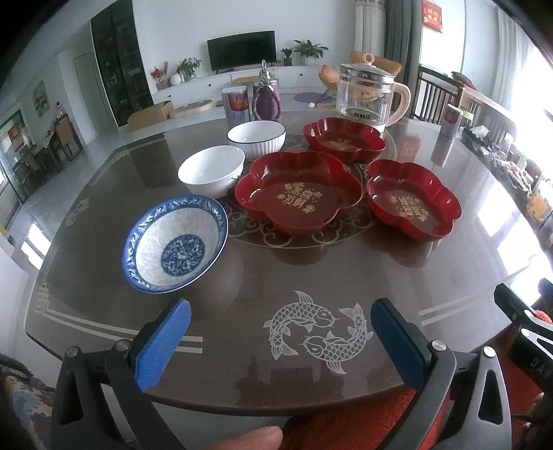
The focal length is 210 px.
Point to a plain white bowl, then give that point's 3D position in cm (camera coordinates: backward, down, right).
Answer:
(212, 170), at (-35.6, -12.0, -12.1)

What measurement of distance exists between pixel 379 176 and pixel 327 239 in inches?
6.65

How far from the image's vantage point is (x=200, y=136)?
0.523 m

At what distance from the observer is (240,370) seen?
189 millimetres

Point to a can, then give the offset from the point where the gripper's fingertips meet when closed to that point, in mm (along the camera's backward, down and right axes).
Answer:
[236,106], offset (-313, -358, -106)

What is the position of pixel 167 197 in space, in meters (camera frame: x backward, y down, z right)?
(-0.364, -0.077, -0.216)

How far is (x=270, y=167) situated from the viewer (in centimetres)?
35.4

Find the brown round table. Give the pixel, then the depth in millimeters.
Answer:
(311, 277), 252 millimeters

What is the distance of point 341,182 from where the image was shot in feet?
1.073

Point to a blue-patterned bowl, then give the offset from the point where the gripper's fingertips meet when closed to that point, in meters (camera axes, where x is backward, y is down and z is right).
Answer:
[176,244], offset (-0.153, -0.025, -0.149)

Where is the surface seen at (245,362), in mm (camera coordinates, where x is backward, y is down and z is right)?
(-194, 130, -36)

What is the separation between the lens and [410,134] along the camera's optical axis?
0.508m

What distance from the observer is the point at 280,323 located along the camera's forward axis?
22.0 cm

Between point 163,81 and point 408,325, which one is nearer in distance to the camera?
point 408,325

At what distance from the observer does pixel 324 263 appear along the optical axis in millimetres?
263

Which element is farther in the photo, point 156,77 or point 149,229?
point 156,77

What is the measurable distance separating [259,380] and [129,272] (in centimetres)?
19.6

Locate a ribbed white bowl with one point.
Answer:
[256, 137]

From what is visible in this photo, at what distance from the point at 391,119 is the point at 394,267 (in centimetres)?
49.1

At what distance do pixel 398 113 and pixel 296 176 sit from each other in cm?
42.5

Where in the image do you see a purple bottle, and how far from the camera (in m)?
(266, 99), 0.435 m

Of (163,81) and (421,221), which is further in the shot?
(163,81)

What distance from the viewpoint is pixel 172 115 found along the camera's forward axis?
2.186 m
